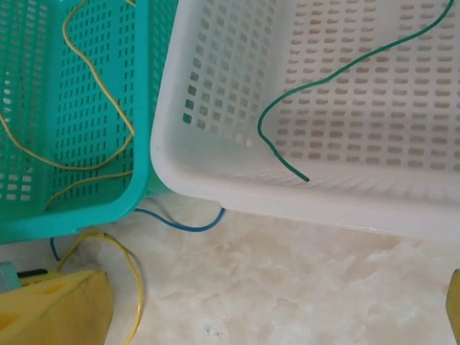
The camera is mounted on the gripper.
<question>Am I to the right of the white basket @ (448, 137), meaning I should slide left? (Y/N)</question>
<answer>N</answer>
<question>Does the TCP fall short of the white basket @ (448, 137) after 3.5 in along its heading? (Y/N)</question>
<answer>Y</answer>
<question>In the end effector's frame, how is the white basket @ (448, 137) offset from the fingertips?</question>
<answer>right: 5.0 in, then down: 1.7 in, then forward: 7.3 in</answer>
